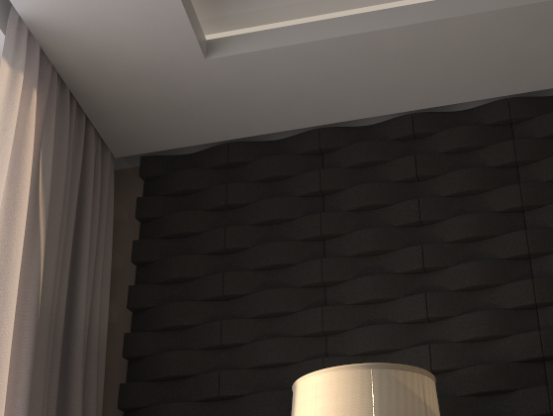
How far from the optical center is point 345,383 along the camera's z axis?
7.97 feet

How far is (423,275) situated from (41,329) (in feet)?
4.40

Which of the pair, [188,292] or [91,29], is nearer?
[91,29]

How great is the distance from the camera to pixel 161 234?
3716mm

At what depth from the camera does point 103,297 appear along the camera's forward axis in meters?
3.65

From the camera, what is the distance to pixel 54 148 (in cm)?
334

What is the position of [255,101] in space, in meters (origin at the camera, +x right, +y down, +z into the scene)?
(-0.08, -0.42, 3.54)

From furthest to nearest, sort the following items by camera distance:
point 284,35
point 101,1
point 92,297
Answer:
point 92,297, point 284,35, point 101,1

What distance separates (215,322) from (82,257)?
54cm

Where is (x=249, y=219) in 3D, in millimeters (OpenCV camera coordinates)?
(-104, 46, 3619)

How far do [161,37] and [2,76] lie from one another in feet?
1.76

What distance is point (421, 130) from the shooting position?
11.5 feet

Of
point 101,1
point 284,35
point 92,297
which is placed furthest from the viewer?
point 92,297

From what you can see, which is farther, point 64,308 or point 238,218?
point 238,218

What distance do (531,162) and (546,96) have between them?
311mm

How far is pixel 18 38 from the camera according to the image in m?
3.16

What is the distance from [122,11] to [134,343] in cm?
127

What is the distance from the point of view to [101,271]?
3.61m

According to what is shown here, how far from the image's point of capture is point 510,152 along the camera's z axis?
131 inches

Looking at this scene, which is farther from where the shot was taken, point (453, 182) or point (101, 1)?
point (453, 182)

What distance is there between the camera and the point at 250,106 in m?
3.57

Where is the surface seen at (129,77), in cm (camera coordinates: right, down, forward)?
(-54, -49, 342)

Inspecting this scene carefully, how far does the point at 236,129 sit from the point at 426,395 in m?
1.63
